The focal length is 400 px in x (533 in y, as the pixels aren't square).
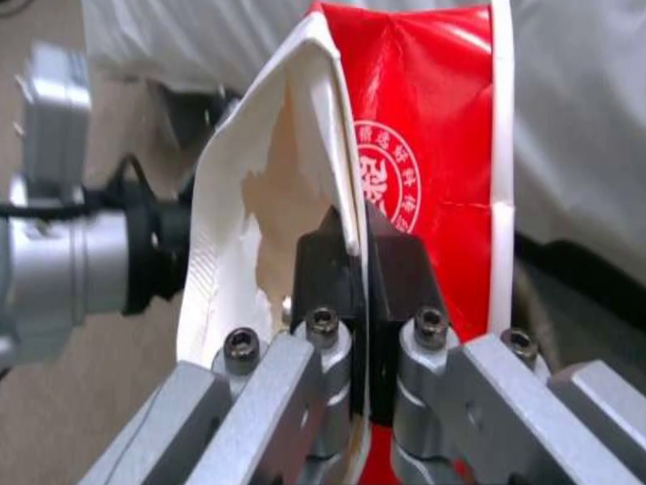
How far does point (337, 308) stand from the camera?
0.098 m

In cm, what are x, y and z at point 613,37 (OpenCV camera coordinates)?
(13.4, -7.1, 17.9)

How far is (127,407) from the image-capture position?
0.695 metres

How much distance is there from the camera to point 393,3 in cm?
21.9

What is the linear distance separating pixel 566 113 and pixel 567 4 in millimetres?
39

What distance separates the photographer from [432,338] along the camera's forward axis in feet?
0.292

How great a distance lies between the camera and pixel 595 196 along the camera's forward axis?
0.681 ft

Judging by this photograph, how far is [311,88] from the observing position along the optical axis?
122mm

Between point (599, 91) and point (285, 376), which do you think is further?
point (599, 91)

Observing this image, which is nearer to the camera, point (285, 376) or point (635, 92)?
point (285, 376)

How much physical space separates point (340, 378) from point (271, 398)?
0.92 inches

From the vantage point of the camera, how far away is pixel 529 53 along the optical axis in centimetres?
19.7

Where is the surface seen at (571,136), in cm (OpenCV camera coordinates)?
(12.8, -4.1, 20.1)

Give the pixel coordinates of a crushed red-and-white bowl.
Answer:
[416,134]

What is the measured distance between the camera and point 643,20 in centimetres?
17.3

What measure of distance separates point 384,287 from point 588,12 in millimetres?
160
